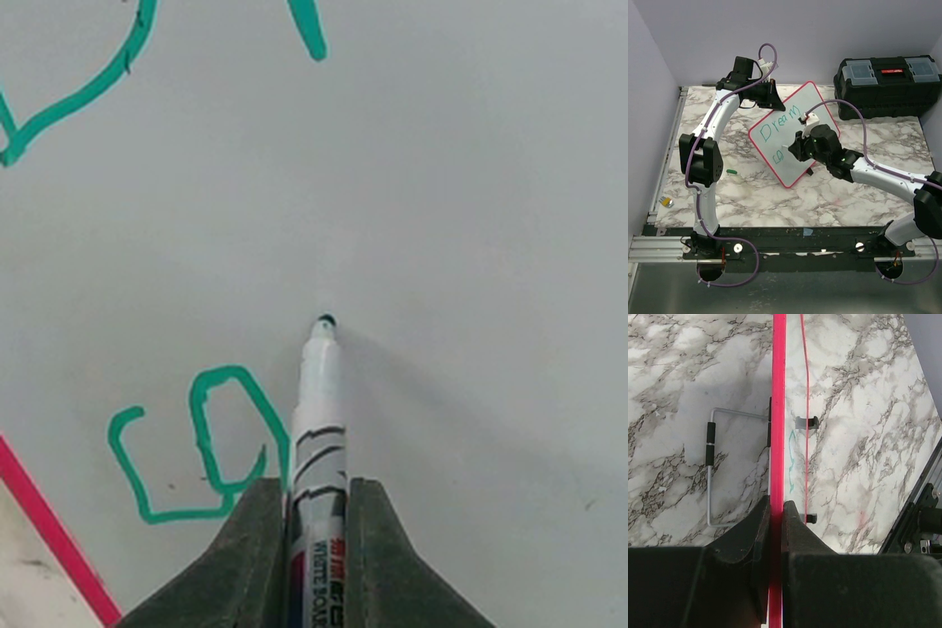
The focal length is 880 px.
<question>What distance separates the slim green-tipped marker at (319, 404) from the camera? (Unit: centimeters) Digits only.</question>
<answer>15.4</answer>
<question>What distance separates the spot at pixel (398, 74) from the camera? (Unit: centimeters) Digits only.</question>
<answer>16.3</answer>
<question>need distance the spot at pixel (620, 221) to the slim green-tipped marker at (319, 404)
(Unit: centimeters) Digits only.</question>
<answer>7.1</answer>
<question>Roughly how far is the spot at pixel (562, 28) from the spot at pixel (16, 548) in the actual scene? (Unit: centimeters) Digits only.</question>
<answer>28.1</answer>
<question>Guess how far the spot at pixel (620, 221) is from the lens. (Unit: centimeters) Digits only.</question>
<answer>17.3</answer>
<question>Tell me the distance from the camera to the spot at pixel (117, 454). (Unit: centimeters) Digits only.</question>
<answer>20.6</answer>
